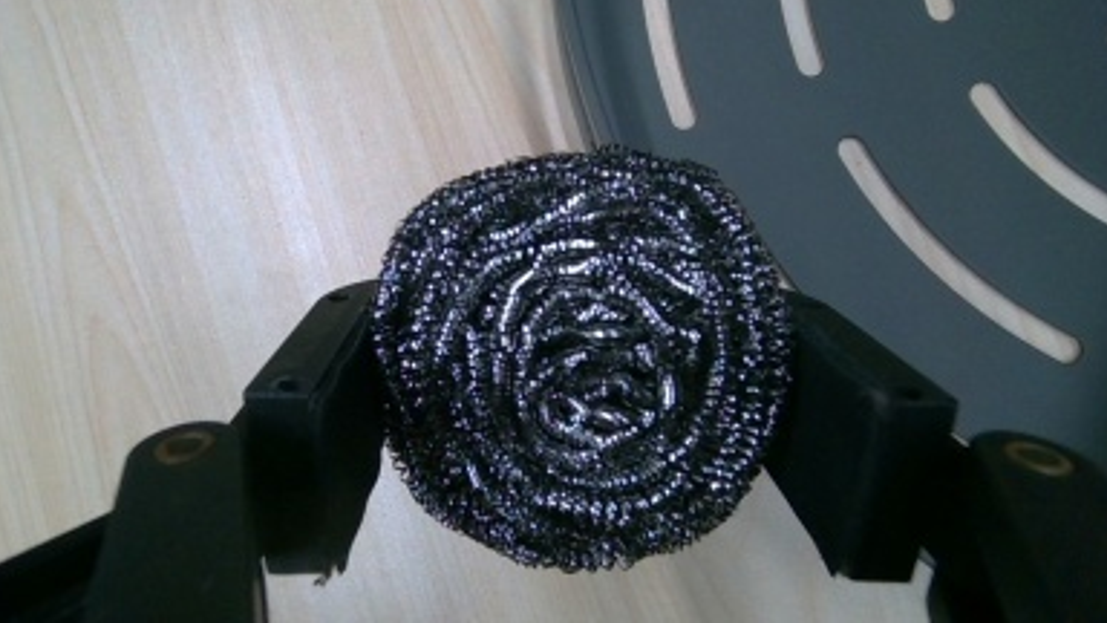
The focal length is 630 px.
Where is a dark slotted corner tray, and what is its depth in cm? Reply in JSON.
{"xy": [1024, 38], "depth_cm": 18.0}
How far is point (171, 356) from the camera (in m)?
0.198
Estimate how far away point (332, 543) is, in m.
0.070
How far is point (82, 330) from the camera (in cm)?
20.1
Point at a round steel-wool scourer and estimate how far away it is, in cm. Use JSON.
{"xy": [583, 336], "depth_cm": 6.5}
